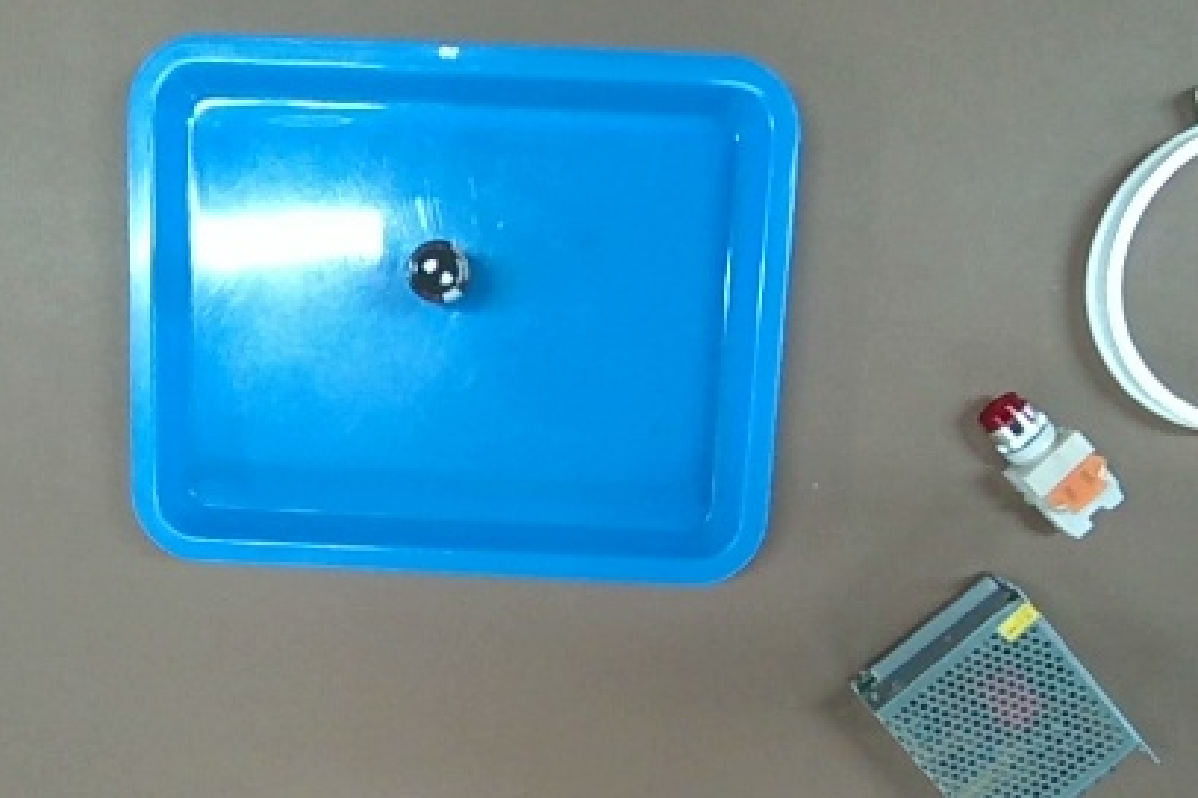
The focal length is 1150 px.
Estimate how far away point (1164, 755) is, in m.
0.64
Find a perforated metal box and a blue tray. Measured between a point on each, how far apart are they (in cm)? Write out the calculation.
Perforated metal box: pixel (993, 705), depth ≈ 60.1 cm
Blue tray: pixel (566, 425), depth ≈ 61.4 cm
Gap across the image ≈ 27.0 cm
Depth gap = 61.4 - 60.1 = 1.3 cm
Straight-line distance = √(gap across the image² + depth gap²) = √(27.0² + 1.3²) = 27.0 cm
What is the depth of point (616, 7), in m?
0.58
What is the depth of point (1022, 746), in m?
0.60
